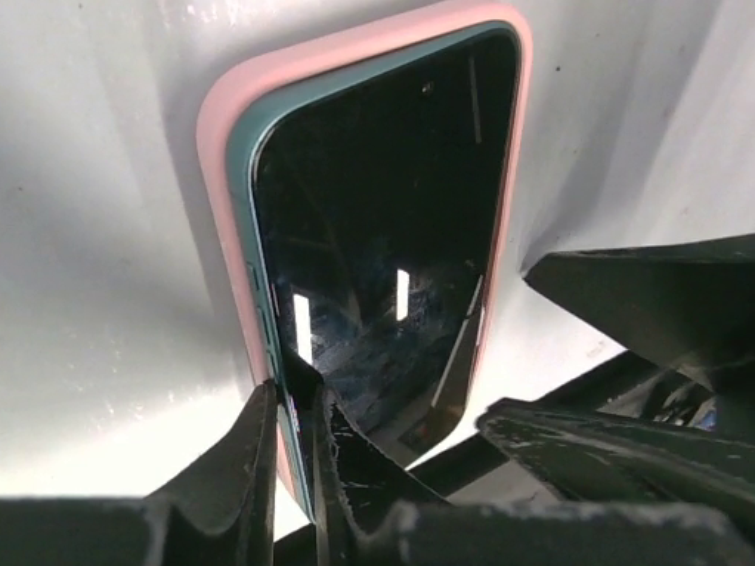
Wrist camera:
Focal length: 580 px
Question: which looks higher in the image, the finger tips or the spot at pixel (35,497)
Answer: the finger tips

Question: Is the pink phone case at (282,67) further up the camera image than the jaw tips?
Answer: yes

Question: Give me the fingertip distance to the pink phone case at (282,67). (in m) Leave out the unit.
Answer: 0.08

